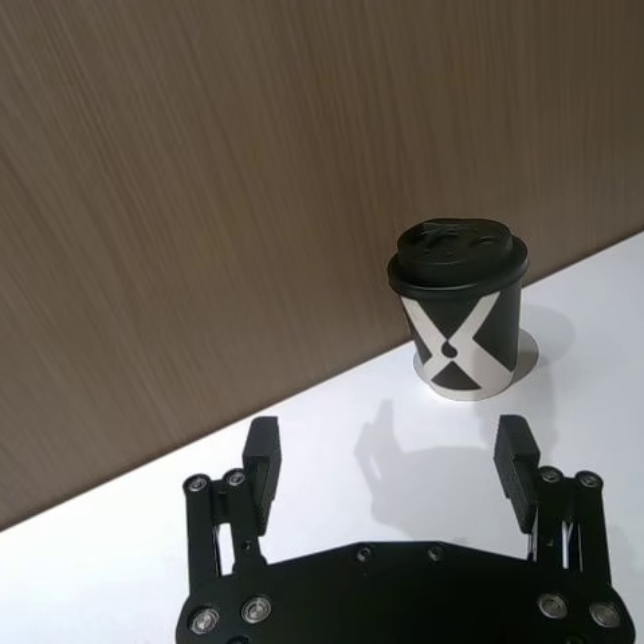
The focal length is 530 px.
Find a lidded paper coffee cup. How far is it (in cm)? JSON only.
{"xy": [458, 315], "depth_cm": 31.4}
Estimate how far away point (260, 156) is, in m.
0.34
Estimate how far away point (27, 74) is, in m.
0.27
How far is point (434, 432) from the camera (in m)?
0.34
